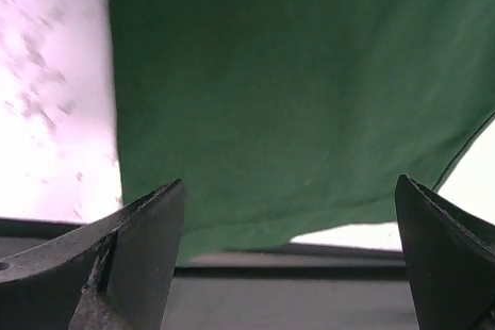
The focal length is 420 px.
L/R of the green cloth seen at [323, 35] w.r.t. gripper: right
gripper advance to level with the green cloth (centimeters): 5.8
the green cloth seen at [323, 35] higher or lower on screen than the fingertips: higher
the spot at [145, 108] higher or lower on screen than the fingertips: higher
